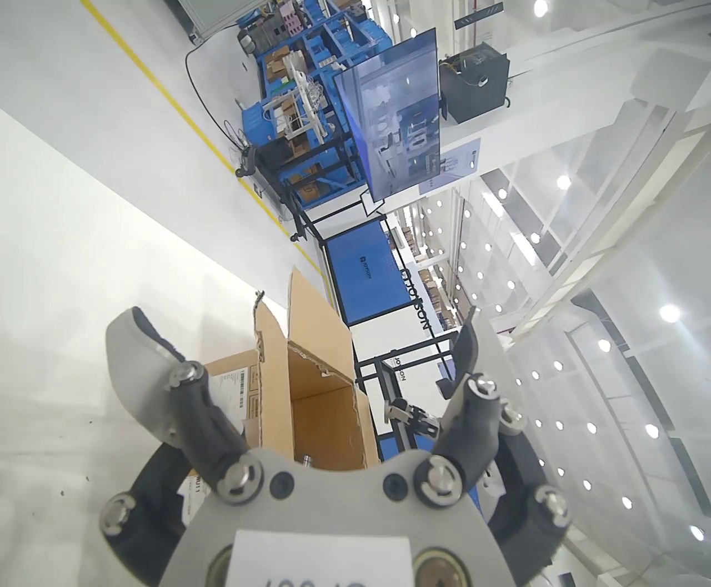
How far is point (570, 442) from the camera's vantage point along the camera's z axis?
498.8 cm

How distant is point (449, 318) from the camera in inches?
228.98

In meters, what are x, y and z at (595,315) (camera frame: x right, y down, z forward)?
(4.310, 0.287, 4.246)

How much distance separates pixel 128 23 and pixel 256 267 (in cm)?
176.9

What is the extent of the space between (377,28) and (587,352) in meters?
6.162

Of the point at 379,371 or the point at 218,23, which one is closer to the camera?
the point at 379,371

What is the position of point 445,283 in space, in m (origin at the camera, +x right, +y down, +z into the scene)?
(2.408, -0.345, 6.052)

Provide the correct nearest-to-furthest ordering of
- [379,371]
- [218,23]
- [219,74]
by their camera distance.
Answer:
1. [379,371]
2. [218,23]
3. [219,74]

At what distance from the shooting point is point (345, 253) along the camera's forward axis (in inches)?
160.14

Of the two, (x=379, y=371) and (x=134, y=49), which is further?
(x=134, y=49)

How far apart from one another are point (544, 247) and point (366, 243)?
3.238 meters

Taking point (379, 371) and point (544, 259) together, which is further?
point (544, 259)

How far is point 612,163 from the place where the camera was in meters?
3.265

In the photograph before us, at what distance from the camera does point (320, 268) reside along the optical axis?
3.739 metres

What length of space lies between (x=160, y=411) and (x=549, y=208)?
18.583 feet

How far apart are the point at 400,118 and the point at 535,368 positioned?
234.95 inches

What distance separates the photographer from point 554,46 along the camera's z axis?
2.813 meters

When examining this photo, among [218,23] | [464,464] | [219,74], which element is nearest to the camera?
[464,464]

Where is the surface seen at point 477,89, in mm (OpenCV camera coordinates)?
(1564, -2373, 2876)

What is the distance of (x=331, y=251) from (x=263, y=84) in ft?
9.434

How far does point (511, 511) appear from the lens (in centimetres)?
6.8

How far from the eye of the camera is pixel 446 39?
11.605ft

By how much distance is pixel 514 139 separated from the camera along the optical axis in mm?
3227
